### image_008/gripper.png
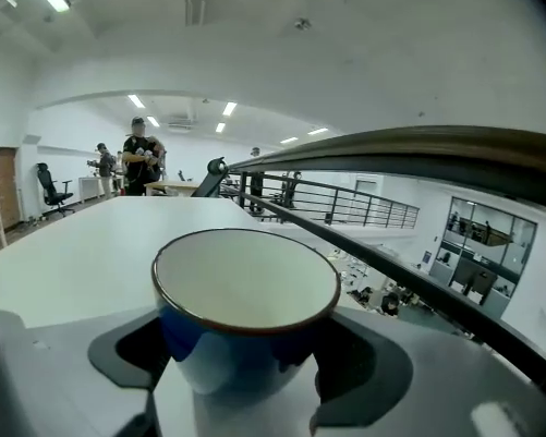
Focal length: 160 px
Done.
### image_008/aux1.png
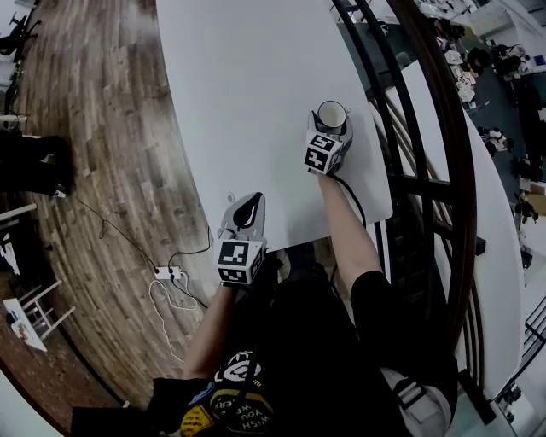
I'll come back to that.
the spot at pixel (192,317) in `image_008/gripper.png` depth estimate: 6.1 centimetres
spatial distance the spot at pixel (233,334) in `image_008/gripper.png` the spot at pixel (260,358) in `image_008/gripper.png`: 2.3 centimetres
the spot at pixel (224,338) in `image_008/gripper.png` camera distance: 6.1 centimetres
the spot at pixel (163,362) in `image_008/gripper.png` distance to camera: 7.7 centimetres
